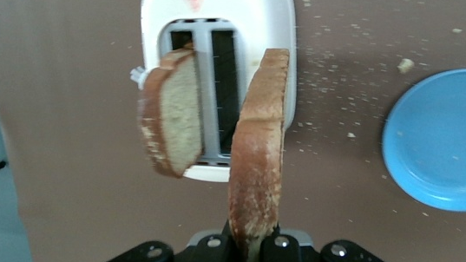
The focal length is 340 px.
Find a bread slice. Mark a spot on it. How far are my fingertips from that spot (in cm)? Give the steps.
Where the fingertips would meet: at (255, 215), depth ≈ 16.4 cm
Bread slice: at (170, 119), depth ≈ 28.1 cm
Ahead = object depth − fingertip depth = 28.1 − 16.4 = 11.7 cm
Right of the fingertips ≈ -7.8 cm
Down from the fingertips ≈ -3.7 cm
Distance = √(ahead² + right² + down²) = √(11.7² + (-7.8)² + (-3.7)²) = 14.5 cm
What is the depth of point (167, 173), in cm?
28.9
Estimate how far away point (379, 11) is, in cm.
43.4
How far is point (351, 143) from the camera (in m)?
0.48
